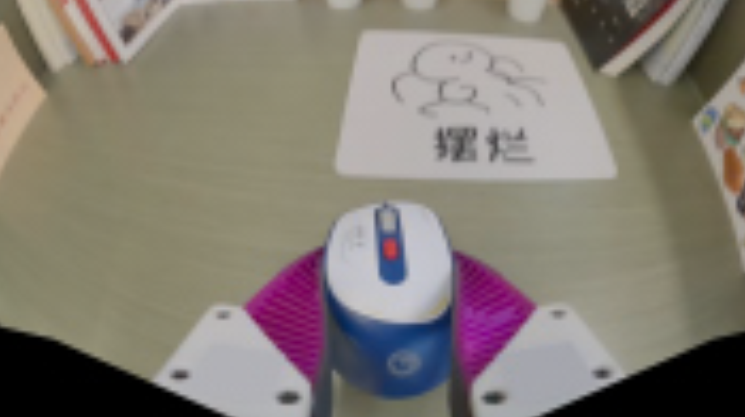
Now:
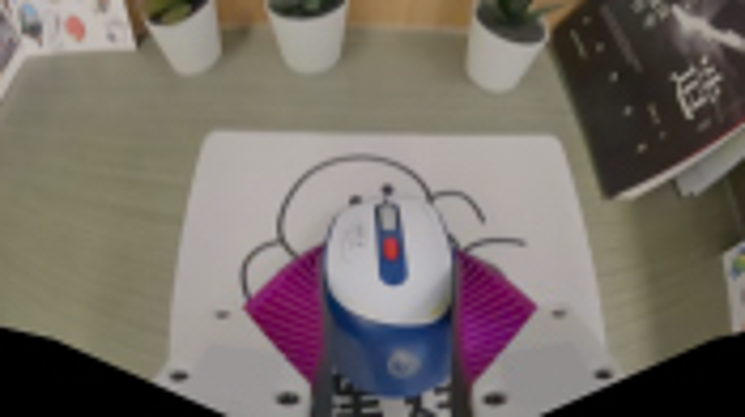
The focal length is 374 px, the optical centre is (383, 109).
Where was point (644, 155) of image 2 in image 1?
[613, 43]
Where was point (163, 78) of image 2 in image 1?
[324, 10]
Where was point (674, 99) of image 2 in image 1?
[625, 9]
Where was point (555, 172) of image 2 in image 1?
[562, 56]
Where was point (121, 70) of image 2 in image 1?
[284, 10]
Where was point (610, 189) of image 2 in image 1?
[596, 64]
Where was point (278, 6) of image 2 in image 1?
out of view
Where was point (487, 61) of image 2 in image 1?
[519, 3]
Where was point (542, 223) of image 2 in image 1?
[556, 75]
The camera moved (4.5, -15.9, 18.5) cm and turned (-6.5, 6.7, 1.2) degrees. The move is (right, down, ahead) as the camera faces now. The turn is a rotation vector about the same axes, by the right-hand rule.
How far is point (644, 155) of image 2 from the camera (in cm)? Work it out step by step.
Match in image 1: (613, 43)
Lens distortion: too large to triangulate
Estimated depth ≈ 20.9 cm
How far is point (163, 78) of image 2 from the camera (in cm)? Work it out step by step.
Match in image 1: (324, 10)
Lens distortion: too large to triangulate
Estimated depth ≈ 27.4 cm
